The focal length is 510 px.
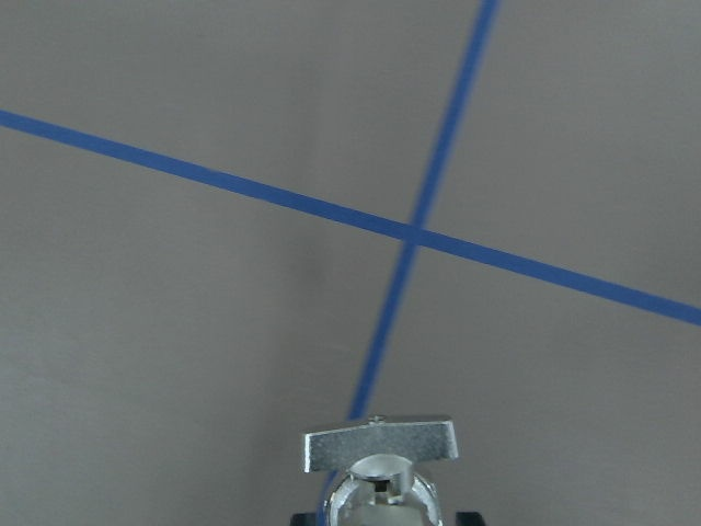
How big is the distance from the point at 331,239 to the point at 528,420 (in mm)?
165

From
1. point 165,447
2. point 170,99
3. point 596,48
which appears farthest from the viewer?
point 165,447

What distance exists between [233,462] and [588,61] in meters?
0.33

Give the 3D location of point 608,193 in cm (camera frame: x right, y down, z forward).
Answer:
(15.1, -4.2, 29.8)

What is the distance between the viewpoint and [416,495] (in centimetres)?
18.1

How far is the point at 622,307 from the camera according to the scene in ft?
0.99

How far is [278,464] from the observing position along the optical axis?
1.087ft

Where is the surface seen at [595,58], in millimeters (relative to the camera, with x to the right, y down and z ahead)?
(141, -119, 291)

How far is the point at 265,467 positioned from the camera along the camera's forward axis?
33.2 centimetres

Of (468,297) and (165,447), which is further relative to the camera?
(165,447)

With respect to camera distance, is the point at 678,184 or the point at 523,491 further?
the point at 523,491

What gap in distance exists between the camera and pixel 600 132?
295 mm

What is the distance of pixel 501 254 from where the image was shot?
1.004ft

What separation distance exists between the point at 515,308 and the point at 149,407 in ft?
0.80

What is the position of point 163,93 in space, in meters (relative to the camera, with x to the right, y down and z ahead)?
(-0.116, -0.107, 0.316)

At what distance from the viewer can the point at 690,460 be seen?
0.31m

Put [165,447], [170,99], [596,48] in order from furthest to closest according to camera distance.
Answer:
[165,447] > [170,99] > [596,48]

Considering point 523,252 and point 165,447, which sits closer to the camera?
point 523,252

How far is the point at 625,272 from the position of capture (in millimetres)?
301

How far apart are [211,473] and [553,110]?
1.027 ft

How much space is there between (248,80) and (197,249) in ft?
0.36

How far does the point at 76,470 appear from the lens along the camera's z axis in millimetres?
346

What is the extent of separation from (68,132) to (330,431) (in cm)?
26.8
